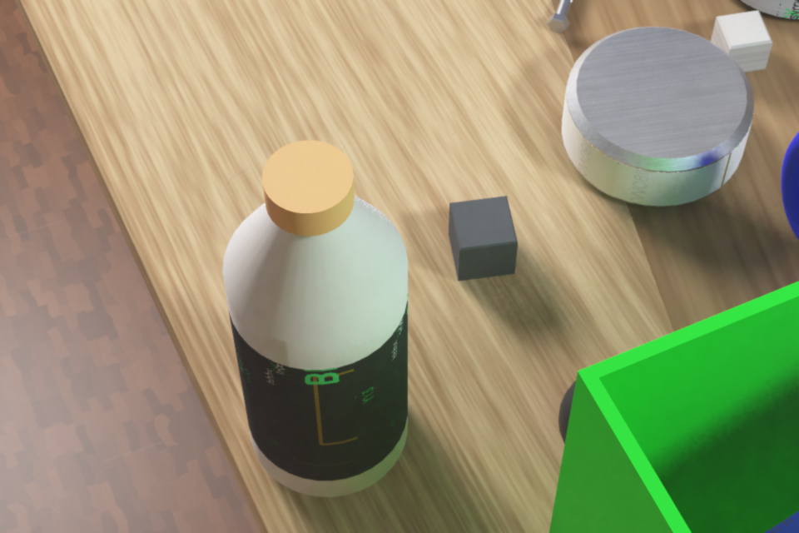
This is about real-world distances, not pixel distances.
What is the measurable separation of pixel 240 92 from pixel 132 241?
0.315ft

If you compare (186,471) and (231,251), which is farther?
(186,471)

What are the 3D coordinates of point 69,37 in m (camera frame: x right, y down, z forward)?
(-0.163, -0.113, 0.790)

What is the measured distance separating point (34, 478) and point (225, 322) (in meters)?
0.961

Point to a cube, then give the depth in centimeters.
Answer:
(483,238), 69.1 centimeters

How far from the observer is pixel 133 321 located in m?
1.698

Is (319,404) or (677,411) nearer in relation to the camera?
(677,411)

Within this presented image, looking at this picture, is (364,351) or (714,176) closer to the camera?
(364,351)

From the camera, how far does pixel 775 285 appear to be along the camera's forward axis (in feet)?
2.322

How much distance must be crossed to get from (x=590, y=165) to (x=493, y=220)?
0.193ft

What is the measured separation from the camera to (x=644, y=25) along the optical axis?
0.793 meters

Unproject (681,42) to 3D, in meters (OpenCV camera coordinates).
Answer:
(0.130, -0.103, 0.740)

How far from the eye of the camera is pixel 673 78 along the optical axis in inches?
28.66

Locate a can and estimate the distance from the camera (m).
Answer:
[657, 116], 0.716 m

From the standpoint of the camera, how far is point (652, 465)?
1.636ft

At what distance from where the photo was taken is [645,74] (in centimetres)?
72.9

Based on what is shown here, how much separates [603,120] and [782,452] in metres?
0.219

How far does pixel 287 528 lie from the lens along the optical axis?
64.4cm

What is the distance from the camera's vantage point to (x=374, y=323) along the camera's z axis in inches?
21.87
